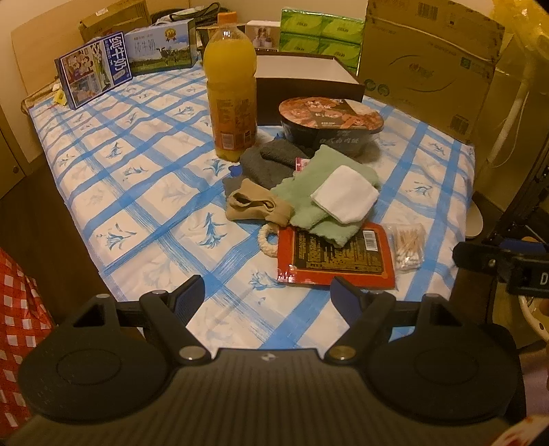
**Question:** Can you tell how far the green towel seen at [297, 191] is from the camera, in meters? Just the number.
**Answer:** 0.37

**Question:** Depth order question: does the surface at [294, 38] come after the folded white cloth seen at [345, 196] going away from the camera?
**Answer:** Yes.

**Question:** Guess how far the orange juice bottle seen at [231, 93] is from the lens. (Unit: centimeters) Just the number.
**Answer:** 38

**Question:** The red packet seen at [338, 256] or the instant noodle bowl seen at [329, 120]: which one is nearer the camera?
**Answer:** red packet

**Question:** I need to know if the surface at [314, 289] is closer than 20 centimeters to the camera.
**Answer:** No.

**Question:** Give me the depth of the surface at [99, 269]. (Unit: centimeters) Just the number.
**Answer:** 31

